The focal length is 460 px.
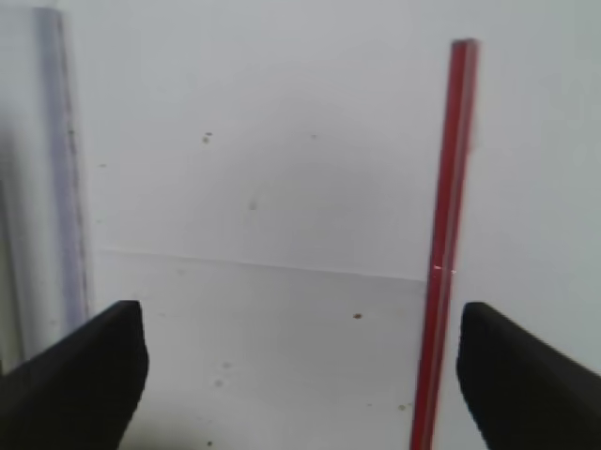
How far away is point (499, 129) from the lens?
0.624ft

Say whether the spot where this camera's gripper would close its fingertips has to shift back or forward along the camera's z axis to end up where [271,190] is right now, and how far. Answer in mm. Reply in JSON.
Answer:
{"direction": "forward", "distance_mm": 79}

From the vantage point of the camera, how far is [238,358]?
0.218 meters

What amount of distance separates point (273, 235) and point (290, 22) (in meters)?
0.089

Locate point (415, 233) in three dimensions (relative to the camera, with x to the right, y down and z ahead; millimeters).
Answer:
(49, 10, 202)

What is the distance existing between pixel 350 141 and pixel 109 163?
0.340 feet

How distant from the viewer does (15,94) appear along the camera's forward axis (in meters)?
0.191

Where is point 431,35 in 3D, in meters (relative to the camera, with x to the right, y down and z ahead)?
(0.051, -0.069, 0.182)

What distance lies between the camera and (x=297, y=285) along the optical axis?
20.9 cm

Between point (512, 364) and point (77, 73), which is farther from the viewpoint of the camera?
point (77, 73)

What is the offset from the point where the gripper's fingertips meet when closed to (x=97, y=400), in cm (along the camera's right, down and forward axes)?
(-4.2, 0.6, -2.5)

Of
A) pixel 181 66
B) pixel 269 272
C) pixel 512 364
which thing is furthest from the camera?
pixel 269 272

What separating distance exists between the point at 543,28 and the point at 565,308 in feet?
0.398

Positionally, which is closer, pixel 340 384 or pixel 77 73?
pixel 77 73

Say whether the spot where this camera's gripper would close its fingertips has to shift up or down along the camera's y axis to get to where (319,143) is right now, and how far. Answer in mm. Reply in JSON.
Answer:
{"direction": "up", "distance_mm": 61}

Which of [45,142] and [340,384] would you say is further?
[340,384]

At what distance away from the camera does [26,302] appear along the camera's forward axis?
0.213 meters

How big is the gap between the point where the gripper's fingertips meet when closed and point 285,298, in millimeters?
92

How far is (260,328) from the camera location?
21.4cm

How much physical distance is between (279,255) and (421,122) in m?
0.084

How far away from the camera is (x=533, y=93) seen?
7.33 inches

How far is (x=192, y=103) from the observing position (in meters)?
0.191

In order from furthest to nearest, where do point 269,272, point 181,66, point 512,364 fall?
point 269,272 → point 181,66 → point 512,364

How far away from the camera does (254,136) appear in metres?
0.193

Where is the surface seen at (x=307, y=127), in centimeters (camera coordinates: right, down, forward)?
(0.2, -3.5, 19.2)

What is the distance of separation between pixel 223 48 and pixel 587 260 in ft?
0.590

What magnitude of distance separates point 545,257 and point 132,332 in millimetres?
174
